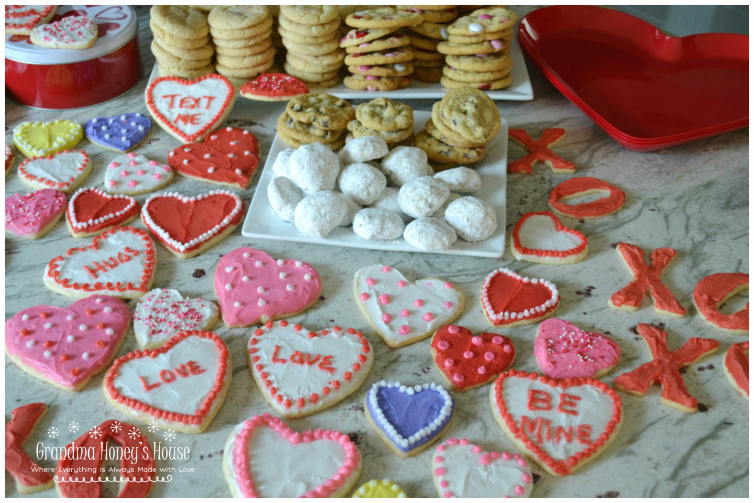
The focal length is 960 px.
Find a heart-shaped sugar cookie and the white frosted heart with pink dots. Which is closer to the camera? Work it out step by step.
Heart-shaped sugar cookie: at (556, 418), depth ≈ 65.3 cm
White frosted heart with pink dots: at (405, 304), depth ≈ 72.1 cm
Depths: 65.3 < 72.1
Closer: heart-shaped sugar cookie
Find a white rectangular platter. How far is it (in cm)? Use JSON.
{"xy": [347, 238], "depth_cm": 75.7}
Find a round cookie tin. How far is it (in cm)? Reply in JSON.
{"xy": [76, 65], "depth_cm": 87.7}
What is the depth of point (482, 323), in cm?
71.9
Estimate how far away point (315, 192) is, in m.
0.768
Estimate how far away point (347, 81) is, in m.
0.890
